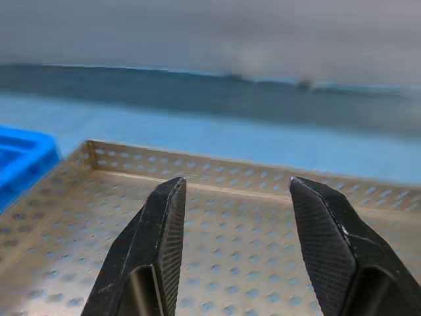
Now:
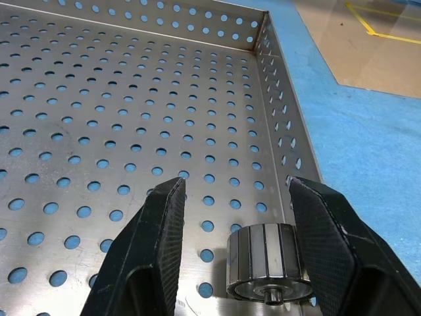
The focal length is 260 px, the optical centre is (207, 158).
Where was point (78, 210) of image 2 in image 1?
out of view
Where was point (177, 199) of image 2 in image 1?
on the gripper
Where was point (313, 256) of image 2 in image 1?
on the gripper
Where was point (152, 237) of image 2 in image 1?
on the gripper
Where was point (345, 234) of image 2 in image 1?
on the gripper
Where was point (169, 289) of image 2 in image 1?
on the gripper
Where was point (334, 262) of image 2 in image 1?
on the gripper
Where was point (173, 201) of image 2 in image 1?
on the gripper
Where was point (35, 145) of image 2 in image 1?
out of view
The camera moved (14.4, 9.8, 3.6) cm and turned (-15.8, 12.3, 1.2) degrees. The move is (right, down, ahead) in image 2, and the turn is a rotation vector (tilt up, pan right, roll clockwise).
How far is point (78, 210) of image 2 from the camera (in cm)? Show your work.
Same point in image 1: out of view, so can't triangulate
Estimated depth ≈ 13.4 cm
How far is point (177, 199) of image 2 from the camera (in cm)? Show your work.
Same point in image 1: it moves with the camera, so can't triangulate
Estimated depth ≈ 9.0 cm
